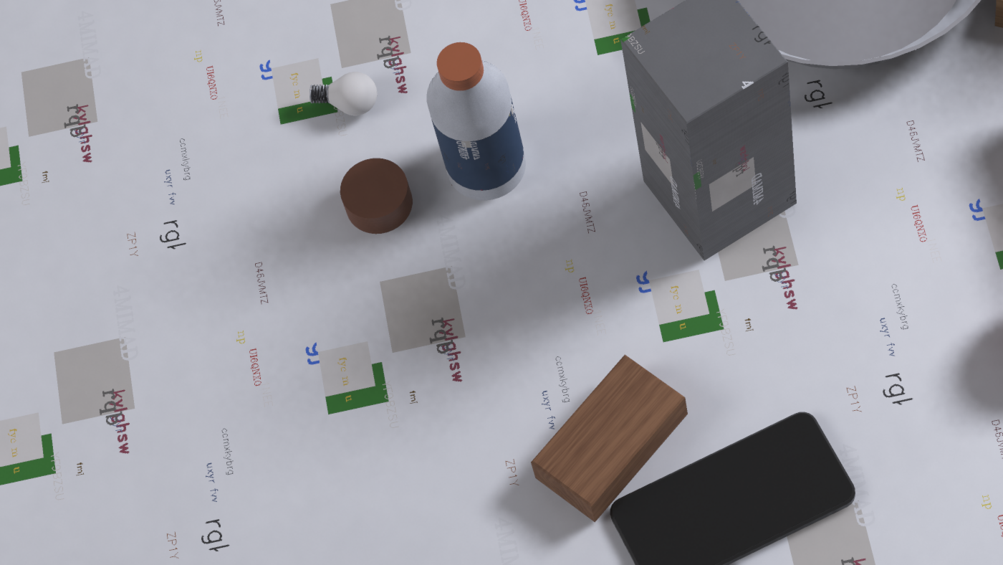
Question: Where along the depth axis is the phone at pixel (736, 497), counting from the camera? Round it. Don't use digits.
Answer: one hundred eighty-six centimetres

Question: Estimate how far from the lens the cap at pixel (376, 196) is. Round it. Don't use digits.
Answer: one hundred ninety-eight centimetres

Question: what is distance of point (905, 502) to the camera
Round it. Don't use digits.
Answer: one hundred eighty-six centimetres

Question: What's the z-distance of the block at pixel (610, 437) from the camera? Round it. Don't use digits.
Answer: one hundred eighty-seven centimetres

